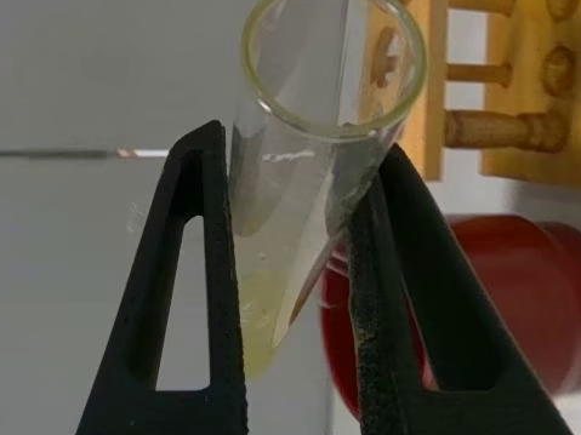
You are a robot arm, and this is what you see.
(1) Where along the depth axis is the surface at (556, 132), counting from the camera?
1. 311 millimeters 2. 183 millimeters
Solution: 1
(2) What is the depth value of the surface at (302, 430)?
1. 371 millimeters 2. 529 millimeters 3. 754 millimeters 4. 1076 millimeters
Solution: 2
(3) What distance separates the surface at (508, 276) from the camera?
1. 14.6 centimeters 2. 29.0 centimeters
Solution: 2
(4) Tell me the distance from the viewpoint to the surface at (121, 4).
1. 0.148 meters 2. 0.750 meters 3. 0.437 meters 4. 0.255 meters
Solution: 3
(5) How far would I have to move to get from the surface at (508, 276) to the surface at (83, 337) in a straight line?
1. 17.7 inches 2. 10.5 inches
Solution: 2
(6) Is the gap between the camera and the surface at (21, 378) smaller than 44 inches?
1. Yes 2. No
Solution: 1
